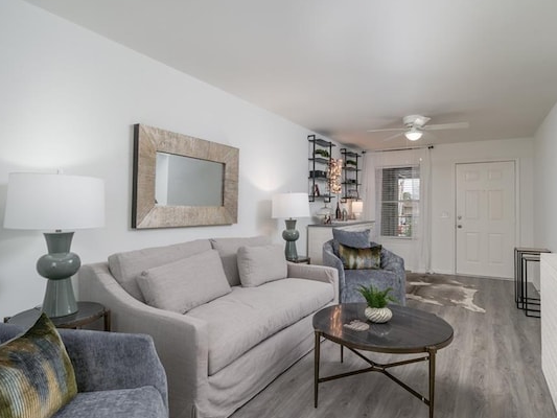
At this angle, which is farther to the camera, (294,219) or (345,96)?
(294,219)

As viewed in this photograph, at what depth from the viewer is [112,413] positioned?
3.93 ft

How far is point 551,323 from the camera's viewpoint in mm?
2018

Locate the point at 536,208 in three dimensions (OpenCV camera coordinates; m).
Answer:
(3.89, -0.01, 5.03)

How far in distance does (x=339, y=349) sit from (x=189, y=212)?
173 cm

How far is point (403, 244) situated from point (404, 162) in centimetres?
149

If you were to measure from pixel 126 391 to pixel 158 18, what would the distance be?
2.05 m

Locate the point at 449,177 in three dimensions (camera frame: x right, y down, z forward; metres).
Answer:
(3.03, -0.56, 5.97)

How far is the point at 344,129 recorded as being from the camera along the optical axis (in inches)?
191

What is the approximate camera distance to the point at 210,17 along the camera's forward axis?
82.9 inches

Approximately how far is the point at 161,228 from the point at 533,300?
14.5 ft

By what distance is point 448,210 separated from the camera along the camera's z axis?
5.98 m

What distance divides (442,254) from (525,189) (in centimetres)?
166

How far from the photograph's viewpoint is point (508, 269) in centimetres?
551

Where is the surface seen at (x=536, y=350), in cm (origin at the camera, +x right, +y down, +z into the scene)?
(212, 116, 273)

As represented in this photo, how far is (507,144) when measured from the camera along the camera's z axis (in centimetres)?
550

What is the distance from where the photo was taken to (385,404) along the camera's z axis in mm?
2007

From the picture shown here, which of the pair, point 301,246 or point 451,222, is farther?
point 451,222

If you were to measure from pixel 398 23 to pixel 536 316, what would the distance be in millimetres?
3419

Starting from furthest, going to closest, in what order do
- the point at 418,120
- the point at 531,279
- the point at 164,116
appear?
1. the point at 531,279
2. the point at 418,120
3. the point at 164,116

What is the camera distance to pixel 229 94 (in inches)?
138

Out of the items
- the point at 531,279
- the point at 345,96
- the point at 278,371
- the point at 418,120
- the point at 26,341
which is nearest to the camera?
the point at 26,341

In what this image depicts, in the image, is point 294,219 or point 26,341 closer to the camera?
point 26,341
